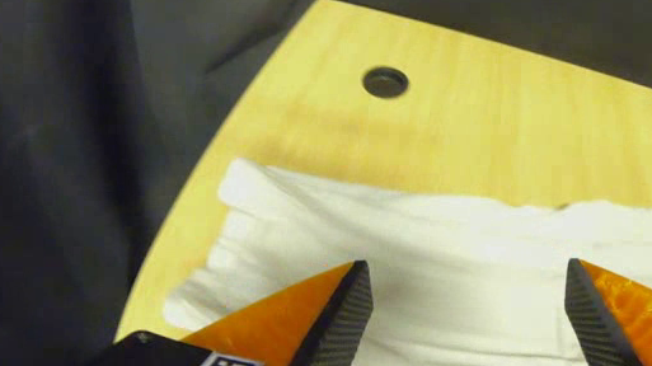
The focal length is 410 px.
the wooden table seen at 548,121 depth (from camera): 42 centimetres
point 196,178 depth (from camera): 38 centimetres
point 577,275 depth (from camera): 12 centimetres
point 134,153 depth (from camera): 63 centimetres
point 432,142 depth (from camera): 41 centimetres
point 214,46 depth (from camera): 49 centimetres
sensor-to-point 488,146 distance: 40 centimetres
